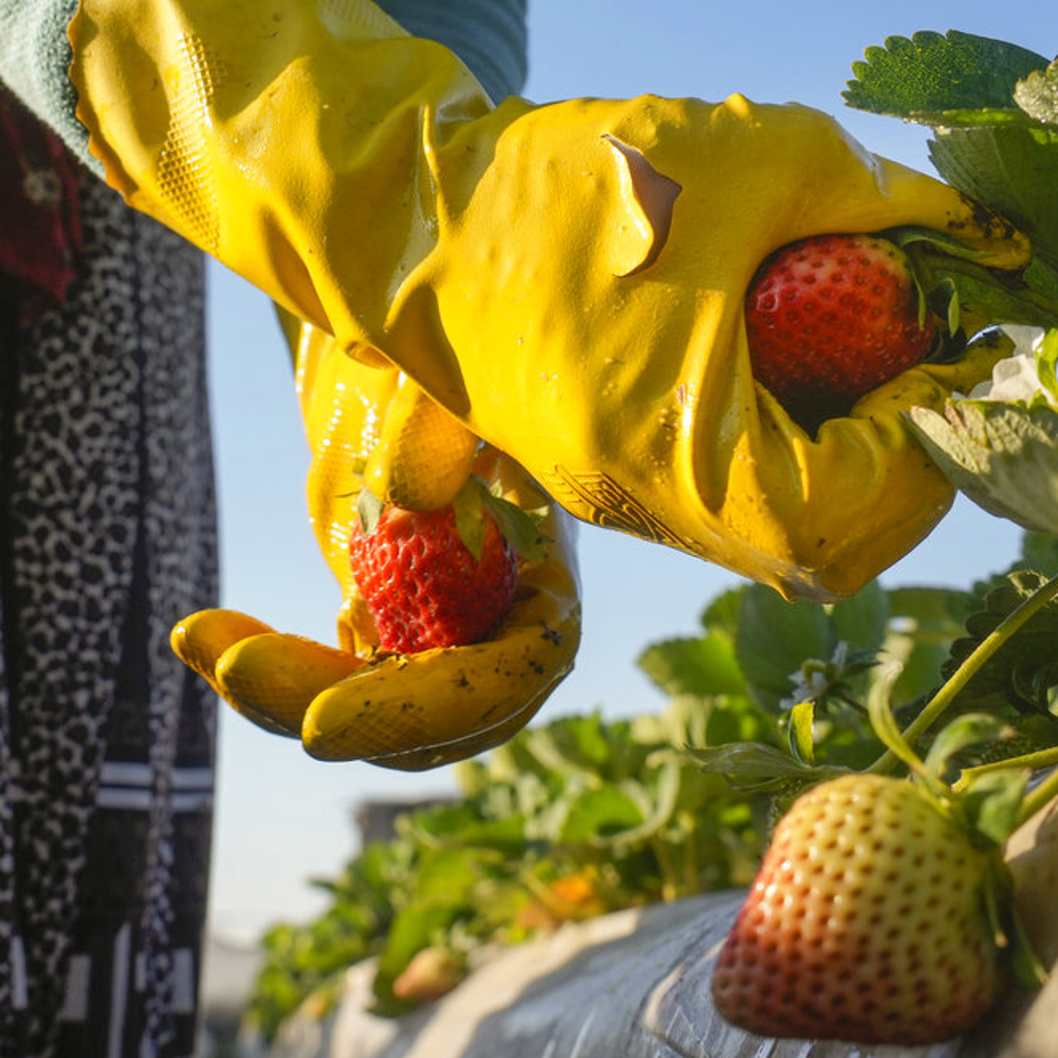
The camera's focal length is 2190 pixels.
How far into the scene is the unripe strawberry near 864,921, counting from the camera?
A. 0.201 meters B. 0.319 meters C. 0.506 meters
B.
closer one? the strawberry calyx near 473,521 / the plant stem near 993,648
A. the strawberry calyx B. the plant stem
B.
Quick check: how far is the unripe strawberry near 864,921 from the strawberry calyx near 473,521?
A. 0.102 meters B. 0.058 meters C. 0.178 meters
C.
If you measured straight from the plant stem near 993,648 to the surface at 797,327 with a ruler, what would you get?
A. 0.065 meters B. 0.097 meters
A.
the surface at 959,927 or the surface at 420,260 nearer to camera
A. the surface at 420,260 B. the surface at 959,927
B.
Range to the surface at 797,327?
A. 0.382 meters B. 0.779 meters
A.
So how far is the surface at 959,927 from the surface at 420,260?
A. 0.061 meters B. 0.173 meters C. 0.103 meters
B.
